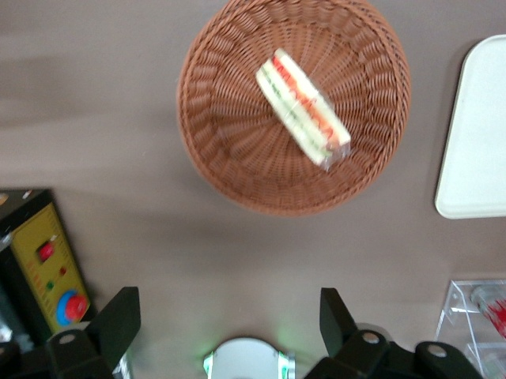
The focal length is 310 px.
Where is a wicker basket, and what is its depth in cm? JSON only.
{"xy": [341, 41], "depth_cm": 38.9}
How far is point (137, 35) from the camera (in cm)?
40.5
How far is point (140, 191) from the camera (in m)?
0.507
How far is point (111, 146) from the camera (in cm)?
47.4
